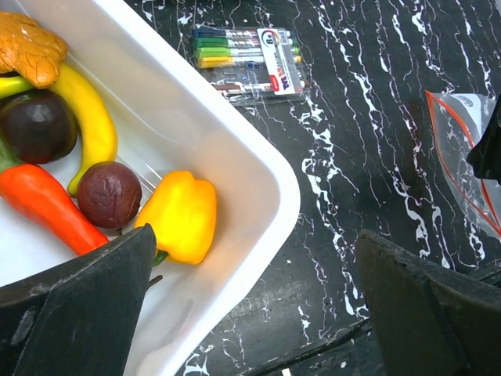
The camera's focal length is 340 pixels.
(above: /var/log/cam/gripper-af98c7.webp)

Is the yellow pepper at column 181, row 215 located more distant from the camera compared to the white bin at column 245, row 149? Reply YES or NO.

YES

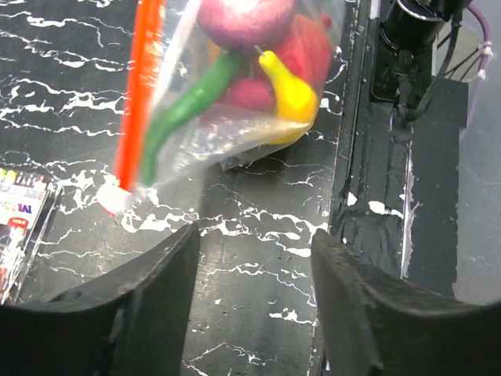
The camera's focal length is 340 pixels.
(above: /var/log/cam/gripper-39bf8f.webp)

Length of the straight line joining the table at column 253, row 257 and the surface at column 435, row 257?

18.5 centimetres

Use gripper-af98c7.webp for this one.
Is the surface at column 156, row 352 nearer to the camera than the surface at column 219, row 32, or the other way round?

the surface at column 156, row 352

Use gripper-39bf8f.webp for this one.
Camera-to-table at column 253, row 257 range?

34.4 centimetres

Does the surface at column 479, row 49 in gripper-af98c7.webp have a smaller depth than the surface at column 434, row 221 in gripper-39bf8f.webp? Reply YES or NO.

NO

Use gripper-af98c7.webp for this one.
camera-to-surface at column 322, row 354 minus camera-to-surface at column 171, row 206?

9.4 centimetres

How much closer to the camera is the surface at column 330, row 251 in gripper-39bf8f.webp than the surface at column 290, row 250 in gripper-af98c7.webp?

29.2 centimetres

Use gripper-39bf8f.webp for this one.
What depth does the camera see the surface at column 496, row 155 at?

37.2 centimetres

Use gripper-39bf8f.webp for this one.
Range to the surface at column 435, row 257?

33.7 centimetres

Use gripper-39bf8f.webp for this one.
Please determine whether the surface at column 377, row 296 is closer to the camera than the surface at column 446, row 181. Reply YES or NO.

YES

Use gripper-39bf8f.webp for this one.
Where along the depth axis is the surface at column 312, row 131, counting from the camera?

38.7 centimetres

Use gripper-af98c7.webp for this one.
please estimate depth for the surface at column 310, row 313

39.4 centimetres

